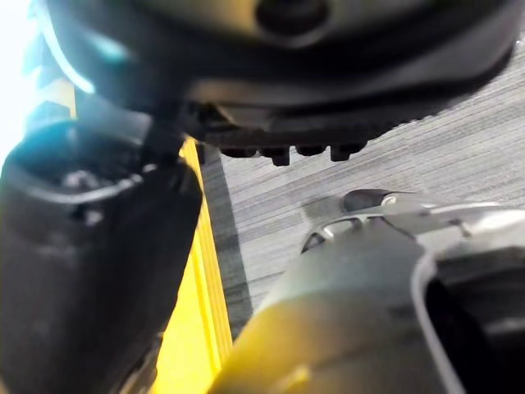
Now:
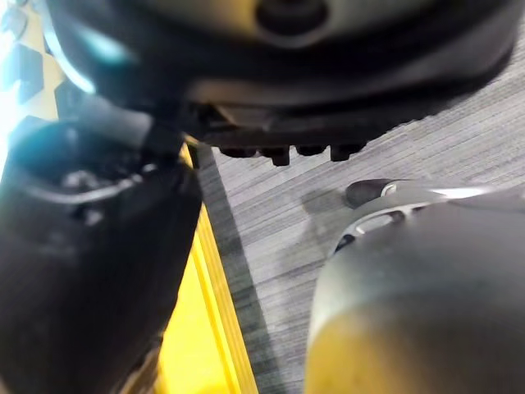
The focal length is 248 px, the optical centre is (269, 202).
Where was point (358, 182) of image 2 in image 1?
[356, 190]
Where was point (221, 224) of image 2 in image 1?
[221, 220]
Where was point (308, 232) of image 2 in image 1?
[304, 235]
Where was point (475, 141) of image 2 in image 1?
[473, 161]
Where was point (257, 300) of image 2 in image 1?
[248, 296]
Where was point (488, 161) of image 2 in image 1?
[484, 181]
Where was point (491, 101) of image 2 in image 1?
[492, 123]
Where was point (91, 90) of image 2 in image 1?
on the gripper
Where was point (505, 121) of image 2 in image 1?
[504, 144]
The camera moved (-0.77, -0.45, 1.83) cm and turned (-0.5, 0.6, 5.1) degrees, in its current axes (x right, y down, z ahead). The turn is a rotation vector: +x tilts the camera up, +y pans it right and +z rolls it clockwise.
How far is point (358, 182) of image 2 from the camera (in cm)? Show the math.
Same point in image 1: (356, 190)
Lens distortion: small
Without the rotation = (356, 190) rotated by (0.5, -0.6, -5.1) degrees = (352, 180)
Shift in x = 352 − 358 = -6 px, too small to triangulate
Estimated depth ≈ 57.2 cm
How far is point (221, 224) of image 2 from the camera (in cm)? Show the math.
Same point in image 1: (221, 220)
Lens distortion: small
Without the rotation = (221, 220) rotated by (0.5, -0.6, -5.1) degrees = (220, 222)
Shift in y = 222 − 224 = -2 px, too small to triangulate
Estimated depth ≈ 72.0 cm
